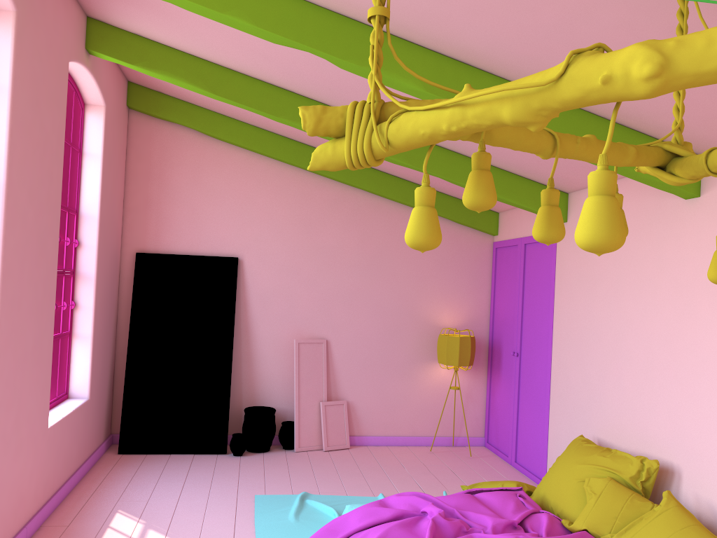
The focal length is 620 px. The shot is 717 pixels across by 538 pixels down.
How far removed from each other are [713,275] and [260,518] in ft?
13.5

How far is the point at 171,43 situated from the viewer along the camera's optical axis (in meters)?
5.32

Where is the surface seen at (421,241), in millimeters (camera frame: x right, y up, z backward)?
(168, 92, -1645)

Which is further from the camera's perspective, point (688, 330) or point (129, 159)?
point (129, 159)

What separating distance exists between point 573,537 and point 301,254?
179 inches

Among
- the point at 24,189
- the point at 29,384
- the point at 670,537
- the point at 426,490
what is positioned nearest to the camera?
the point at 670,537

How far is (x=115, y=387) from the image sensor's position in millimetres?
7101

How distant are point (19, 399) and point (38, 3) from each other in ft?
8.77

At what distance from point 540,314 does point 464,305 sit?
4.63ft

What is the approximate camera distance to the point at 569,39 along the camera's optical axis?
3303mm

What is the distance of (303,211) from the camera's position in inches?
294

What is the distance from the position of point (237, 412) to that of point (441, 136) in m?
6.28

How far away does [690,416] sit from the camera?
4214 mm

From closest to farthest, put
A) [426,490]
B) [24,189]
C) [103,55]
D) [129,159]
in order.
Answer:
1. [24,189]
2. [103,55]
3. [426,490]
4. [129,159]

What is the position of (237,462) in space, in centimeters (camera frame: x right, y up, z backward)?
(-129, -198, -659)

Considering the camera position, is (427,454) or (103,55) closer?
(103,55)

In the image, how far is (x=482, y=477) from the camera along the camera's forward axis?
650 cm

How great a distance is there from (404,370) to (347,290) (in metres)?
1.21

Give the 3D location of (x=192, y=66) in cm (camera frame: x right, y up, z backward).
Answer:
(-145, 184, -546)

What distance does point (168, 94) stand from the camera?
23.1 feet

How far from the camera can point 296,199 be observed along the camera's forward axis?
7461 millimetres

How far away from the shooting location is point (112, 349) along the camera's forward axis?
6941 millimetres

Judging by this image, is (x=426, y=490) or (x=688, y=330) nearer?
(x=688, y=330)
